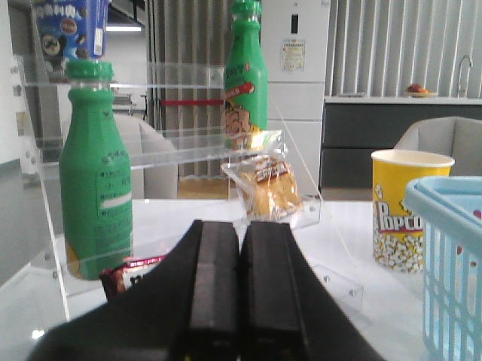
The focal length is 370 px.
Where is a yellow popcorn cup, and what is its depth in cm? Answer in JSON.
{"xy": [397, 227], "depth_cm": 57.9}
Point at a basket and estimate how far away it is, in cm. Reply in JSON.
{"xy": [447, 202], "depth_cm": 32.8}
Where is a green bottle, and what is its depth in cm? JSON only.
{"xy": [94, 165], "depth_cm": 34.4}
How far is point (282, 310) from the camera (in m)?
0.075
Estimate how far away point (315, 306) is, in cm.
7.7
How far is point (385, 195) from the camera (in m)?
0.584
